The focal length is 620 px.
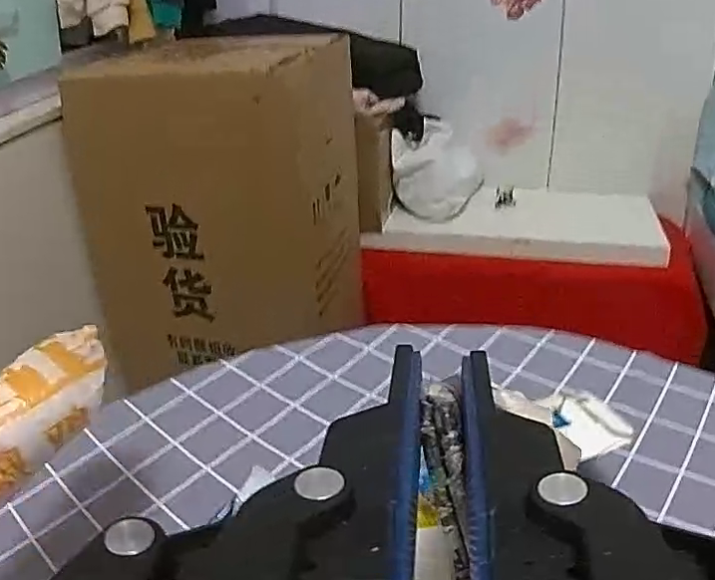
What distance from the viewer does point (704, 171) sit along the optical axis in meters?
1.30

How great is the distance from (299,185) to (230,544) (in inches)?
34.66

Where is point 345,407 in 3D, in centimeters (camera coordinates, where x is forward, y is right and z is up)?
(39.8, -0.9, -7.6)

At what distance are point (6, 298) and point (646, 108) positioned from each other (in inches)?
56.73

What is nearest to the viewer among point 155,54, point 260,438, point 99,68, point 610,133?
point 260,438

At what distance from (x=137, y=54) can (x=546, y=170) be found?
1020 mm

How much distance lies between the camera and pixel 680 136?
1.34 meters

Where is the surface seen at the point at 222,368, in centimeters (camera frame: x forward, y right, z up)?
(44.0, -9.8, -5.8)

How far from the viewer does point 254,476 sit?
345 millimetres

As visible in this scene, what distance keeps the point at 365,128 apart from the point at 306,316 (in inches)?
17.27

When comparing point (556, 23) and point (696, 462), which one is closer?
point (696, 462)

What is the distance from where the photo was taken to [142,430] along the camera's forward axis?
38.3cm

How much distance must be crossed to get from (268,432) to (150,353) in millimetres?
877

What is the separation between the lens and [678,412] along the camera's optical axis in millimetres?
359

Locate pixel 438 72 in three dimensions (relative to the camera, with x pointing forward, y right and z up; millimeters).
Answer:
(1442, 193, 536)

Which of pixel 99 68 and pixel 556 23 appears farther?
pixel 556 23

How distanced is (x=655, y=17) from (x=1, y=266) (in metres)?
1.46

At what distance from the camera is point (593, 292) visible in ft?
4.05

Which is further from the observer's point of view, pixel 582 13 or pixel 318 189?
pixel 582 13

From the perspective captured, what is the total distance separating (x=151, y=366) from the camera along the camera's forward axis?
120.0 centimetres

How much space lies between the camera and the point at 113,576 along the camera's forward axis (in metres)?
0.07

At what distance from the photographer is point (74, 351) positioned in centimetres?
24.8

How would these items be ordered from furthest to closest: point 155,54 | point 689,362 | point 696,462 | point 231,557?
point 689,362
point 155,54
point 696,462
point 231,557
